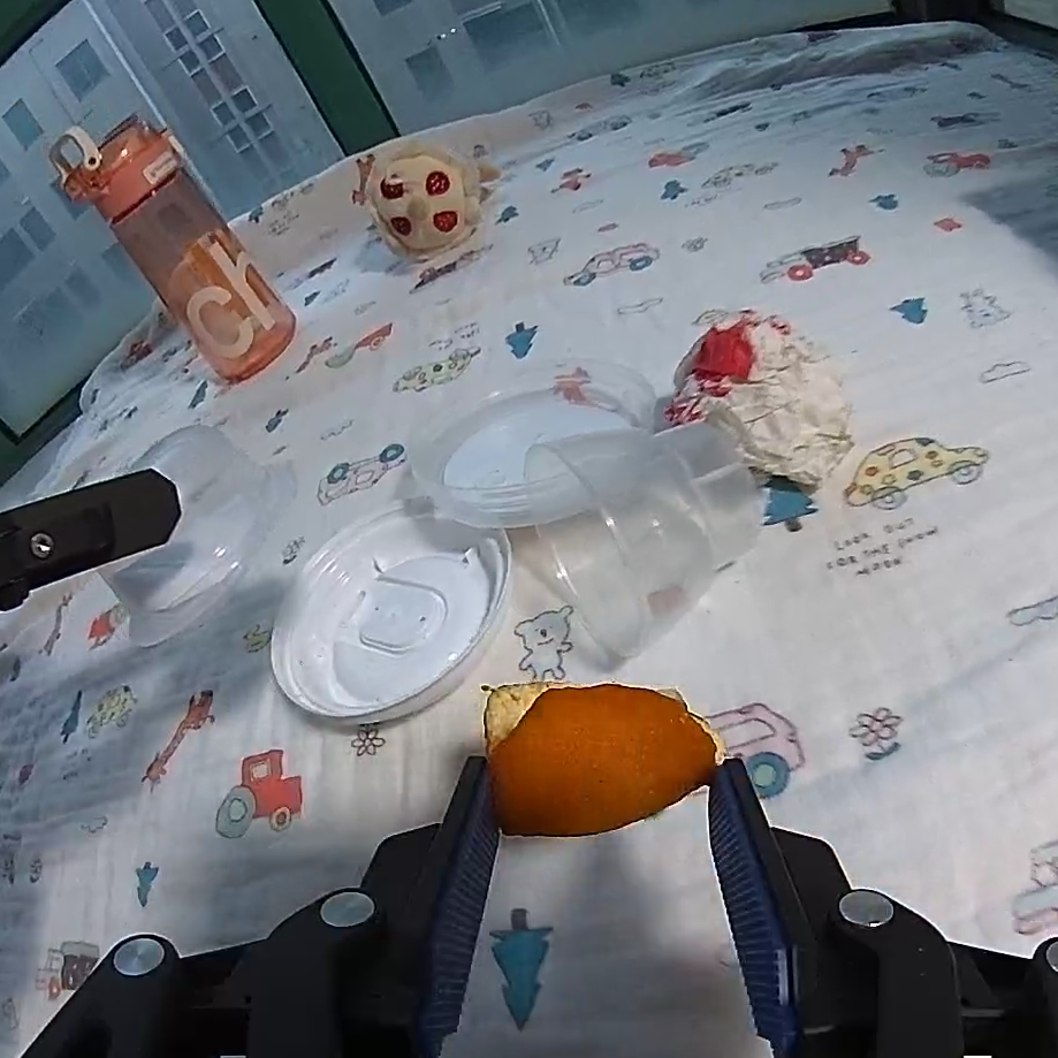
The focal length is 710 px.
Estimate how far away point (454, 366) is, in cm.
34.7
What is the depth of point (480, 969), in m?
0.166
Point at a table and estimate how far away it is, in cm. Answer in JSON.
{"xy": [1004, 624], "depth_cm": 17.1}
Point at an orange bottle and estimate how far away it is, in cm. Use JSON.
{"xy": [198, 261], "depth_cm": 38.5}
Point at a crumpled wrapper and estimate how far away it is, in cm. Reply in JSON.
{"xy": [768, 400], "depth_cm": 20.0}
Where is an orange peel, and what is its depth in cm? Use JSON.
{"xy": [601, 756], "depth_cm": 11.5}
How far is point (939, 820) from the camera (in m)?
0.149
